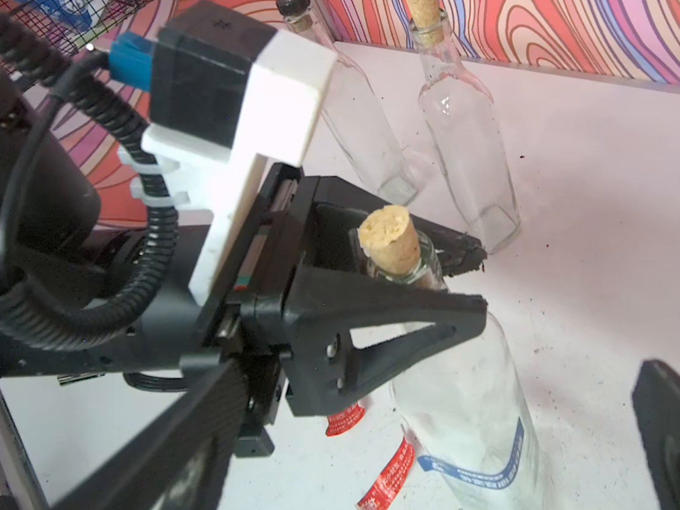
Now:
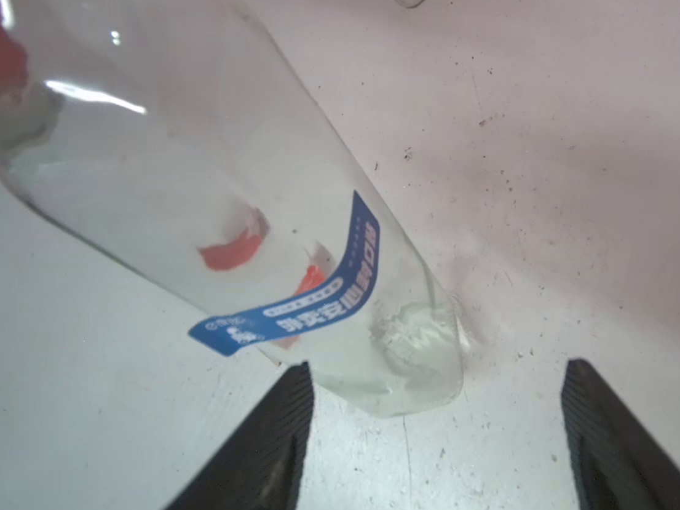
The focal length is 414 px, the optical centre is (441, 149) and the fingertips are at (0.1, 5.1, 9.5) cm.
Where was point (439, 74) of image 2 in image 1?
[506, 307]
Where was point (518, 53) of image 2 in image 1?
[563, 302]
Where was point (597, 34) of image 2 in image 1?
[618, 299]
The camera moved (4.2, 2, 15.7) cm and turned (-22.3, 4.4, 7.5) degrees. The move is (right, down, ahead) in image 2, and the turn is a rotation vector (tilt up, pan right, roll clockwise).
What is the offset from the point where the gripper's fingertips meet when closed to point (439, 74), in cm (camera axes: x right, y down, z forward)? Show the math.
Match in image 1: (506, 307)
Lens distortion: small, but non-square pixels can throw off triangulation
Depth by eye: about 29.2 cm
Right of the camera: about -0.1 cm
Down from the camera: about -4.9 cm
From the fingertips = (right, down, depth) - fingertips = (-0.1, -4.9, 29.2) - (0.1, 5.1, 9.5) = (-0.2, -10.0, 19.7) cm
Would the fingertips close on that exact spot? no
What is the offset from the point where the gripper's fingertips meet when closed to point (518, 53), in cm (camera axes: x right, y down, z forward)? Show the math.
Match in image 1: (563, 302)
Lens distortion: small, but non-square pixels can throw off triangulation
Depth by eye: about 28.1 cm
Right of the camera: about 5.2 cm
Down from the camera: about -6.1 cm
From the fingertips = (right, down, depth) - fingertips = (5.2, -6.1, 28.1) - (0.1, 5.1, 9.5) = (5.1, -11.2, 18.6) cm
Would the fingertips close on that exact spot? no
